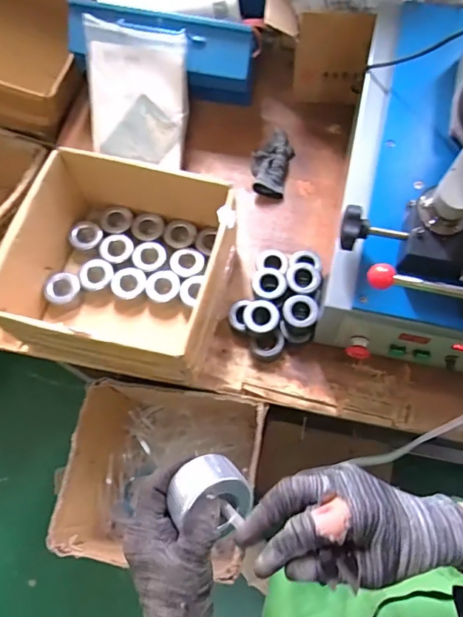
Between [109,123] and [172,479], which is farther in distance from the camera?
[109,123]

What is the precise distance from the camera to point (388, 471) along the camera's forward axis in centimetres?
135.6

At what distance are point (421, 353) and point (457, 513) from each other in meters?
0.459

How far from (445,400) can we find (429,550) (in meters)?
0.551

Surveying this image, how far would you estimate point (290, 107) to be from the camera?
1031 millimetres

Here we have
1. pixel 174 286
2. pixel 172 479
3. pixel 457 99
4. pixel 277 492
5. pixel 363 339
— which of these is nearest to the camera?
pixel 277 492

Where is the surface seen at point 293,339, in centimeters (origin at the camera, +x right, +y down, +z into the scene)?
(11.3, 5.8, 81.8)

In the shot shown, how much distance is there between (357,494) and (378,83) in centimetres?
68.8

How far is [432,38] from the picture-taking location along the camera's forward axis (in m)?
0.772

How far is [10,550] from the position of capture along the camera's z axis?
1.330m

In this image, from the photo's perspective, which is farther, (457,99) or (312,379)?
(312,379)

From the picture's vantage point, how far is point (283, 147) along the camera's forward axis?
98.3 centimetres

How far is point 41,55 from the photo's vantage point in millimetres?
1079

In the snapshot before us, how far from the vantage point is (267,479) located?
1359 millimetres

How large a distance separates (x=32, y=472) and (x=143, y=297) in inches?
35.06

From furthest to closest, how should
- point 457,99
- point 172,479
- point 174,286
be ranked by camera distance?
point 174,286, point 457,99, point 172,479

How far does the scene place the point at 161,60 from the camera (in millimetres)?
895

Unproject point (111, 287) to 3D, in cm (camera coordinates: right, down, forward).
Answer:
(-21.5, -3.5, 86.8)

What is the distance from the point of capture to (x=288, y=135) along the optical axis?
3.433ft

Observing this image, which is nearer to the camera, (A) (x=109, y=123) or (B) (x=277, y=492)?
(B) (x=277, y=492)

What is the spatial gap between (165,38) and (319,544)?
88.6cm

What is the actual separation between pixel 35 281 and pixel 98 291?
10.6 centimetres

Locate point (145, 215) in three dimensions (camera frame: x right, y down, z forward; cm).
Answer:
(-16.1, -17.4, 91.1)
